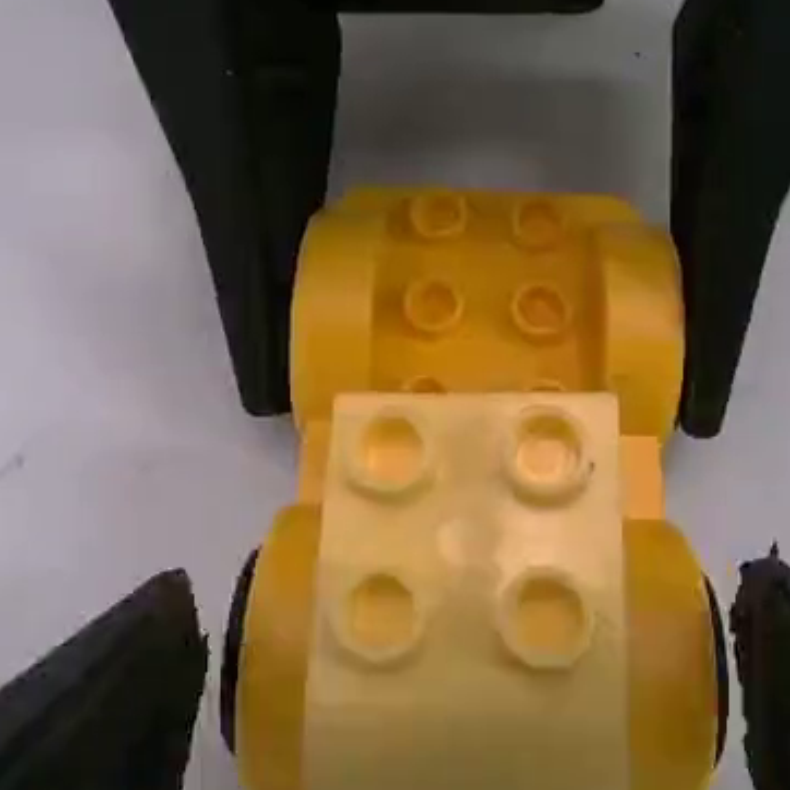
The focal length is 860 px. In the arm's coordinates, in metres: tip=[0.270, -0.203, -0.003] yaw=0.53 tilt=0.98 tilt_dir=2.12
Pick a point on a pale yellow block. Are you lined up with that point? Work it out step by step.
Pale yellow block: pixel (468, 612)
Spot straight below the gripper: (470, 614)
Offset right in the picture: about 0.000 m
Offset up in the picture: about 0.000 m
Picture right, in the arm's axes = (cos(yaw), sin(yaw)) = (cos(0.53), sin(0.53)) = (0.863, 0.506)
Picture up, in the arm's axes = (-sin(yaw), cos(yaw)) = (-0.506, 0.863)
Move = offset right * picture right + offset up * picture up = 0.000 * (0.863, 0.506) + 0.000 * (-0.506, 0.863) = (0.000, 0.000) m
Goal = tip + move = (0.270, -0.203) + (0.000, 0.000) = (0.270, -0.203) m
Distance to move = sqrt(0.000^2 + 0.000^2) = 0.000 m
Lined up (within 0.02 m)? 0.000 < 0.02, so yes
